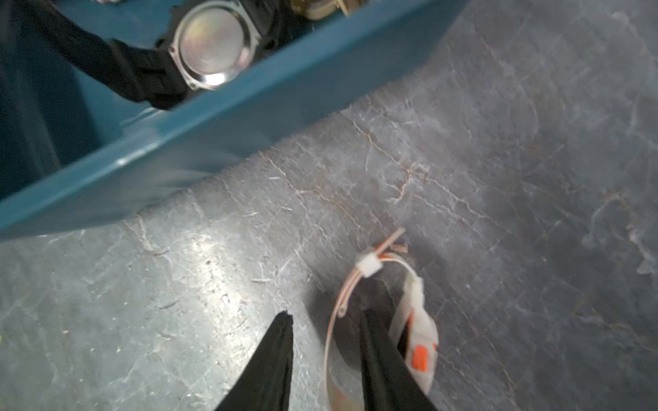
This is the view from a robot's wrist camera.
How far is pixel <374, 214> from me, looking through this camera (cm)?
11.3 cm.

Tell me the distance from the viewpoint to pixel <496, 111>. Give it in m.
0.112 m.

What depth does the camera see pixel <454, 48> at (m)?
0.115 m.

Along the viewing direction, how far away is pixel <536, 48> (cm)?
11.3 cm.

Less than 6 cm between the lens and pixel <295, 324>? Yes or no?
No.

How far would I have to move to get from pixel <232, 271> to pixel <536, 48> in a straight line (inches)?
7.2 in.

